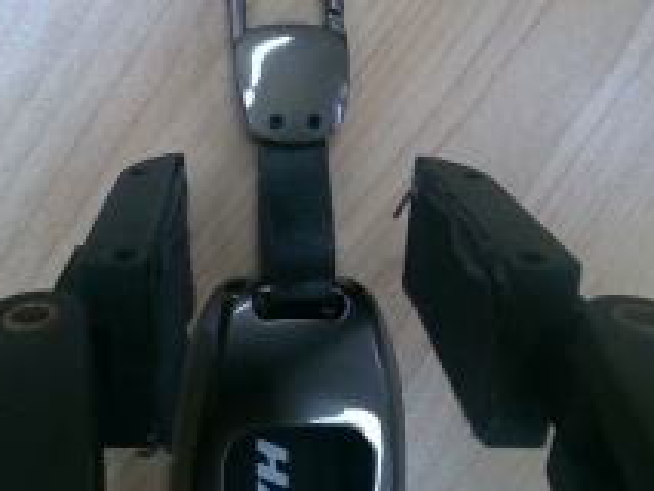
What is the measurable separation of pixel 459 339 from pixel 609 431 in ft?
0.093

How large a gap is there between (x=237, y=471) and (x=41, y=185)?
62 millimetres

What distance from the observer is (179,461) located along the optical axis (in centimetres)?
11.9

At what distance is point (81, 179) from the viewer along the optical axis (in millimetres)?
119

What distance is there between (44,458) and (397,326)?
0.298 ft

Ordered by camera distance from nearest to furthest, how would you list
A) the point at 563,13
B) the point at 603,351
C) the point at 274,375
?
the point at 603,351
the point at 274,375
the point at 563,13

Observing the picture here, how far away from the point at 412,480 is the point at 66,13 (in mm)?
114

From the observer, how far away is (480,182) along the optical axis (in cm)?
10.1

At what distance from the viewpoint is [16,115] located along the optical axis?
0.376ft

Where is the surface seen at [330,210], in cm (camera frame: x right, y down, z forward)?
(0.0, -0.6, 12.0)

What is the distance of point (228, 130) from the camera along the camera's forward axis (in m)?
0.124

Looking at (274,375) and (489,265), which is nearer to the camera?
(489,265)

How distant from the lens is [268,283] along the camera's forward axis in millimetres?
116

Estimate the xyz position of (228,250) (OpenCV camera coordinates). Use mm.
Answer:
(-19, 1, 127)

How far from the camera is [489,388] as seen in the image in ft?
0.273

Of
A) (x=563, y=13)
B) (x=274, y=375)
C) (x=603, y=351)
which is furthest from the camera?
(x=563, y=13)

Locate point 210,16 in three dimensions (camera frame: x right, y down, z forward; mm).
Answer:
(-22, -43, 121)

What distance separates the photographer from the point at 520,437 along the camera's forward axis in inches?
3.33

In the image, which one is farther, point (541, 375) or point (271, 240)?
point (271, 240)

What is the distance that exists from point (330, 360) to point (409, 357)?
1.05 inches

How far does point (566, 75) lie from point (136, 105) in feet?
0.283

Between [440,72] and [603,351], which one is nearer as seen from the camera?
[603,351]

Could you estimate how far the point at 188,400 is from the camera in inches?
4.58
